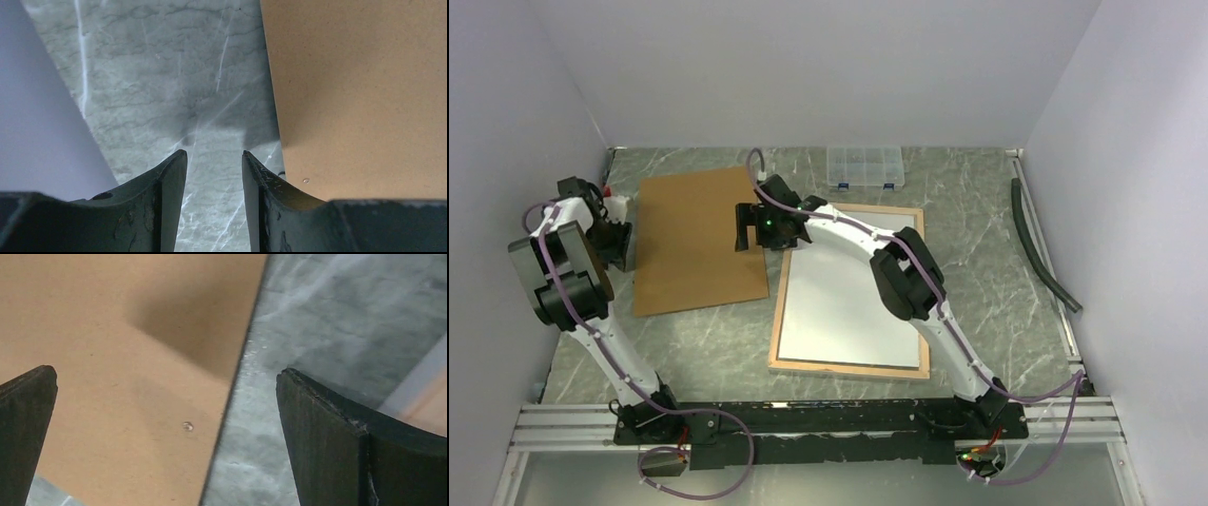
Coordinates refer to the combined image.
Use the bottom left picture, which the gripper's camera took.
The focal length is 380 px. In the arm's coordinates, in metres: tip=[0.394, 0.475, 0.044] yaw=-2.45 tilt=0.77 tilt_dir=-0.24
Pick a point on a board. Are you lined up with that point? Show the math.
Board: at (46, 267)
Where the gripper would land if lowered vertically: (197, 355)
Error right in the image ≈ -0.086 m
Error up in the image ≈ 0.034 m
Image right, in the arm's axes = (cos(yaw), sin(yaw)) = (cos(-2.45), sin(-2.45)) = (-0.770, -0.638)
Image up, in the arm's axes = (-sin(yaw), cos(yaw)) = (0.638, -0.770)
Move = error right · image right + error up · image up = -0.086 · (-0.770, -0.638) + 0.034 · (0.638, -0.770) = (0.088, 0.029) m
New position = tip + move = (0.394, 0.475) + (0.088, 0.029) = (0.482, 0.504) m
Length of the move = √(0.088² + 0.029²) = 0.093 m
Lined up (within 0.02 m)? 0.093 ≥ 0.02, so no
